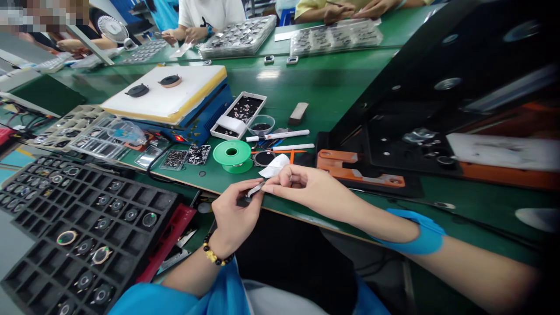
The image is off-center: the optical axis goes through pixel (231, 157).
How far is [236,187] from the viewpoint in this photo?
215mm

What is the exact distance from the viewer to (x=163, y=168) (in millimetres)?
349

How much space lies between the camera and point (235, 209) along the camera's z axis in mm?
211

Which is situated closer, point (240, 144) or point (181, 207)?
point (240, 144)

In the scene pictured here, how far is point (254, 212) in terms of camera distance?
0.721 ft

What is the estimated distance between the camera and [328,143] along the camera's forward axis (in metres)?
0.283

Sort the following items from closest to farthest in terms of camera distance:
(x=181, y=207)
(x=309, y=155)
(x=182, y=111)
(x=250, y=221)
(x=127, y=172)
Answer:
(x=250, y=221) < (x=182, y=111) < (x=309, y=155) < (x=181, y=207) < (x=127, y=172)

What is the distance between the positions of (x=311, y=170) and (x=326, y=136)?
0.158 m

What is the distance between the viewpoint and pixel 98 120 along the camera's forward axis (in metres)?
0.505

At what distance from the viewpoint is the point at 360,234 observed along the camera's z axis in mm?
205

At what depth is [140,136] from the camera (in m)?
0.371

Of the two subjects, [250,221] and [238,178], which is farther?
[238,178]

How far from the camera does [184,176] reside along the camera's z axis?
0.329 meters

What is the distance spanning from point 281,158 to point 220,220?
0.612 ft

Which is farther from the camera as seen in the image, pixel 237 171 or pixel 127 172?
pixel 127 172

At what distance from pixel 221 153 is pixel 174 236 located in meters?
0.439

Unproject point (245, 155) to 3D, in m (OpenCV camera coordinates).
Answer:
(0.025, -0.005, 0.251)

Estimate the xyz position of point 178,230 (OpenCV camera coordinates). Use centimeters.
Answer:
(-18.3, 32.8, 45.9)

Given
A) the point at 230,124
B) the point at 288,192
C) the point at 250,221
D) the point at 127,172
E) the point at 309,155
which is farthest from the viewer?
the point at 127,172

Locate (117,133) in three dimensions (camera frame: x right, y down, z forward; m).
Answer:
(-0.312, -0.086, 0.369)

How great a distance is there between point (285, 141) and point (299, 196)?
0.189 metres

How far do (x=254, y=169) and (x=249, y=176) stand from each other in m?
0.026

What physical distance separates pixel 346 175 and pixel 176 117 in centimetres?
32.3
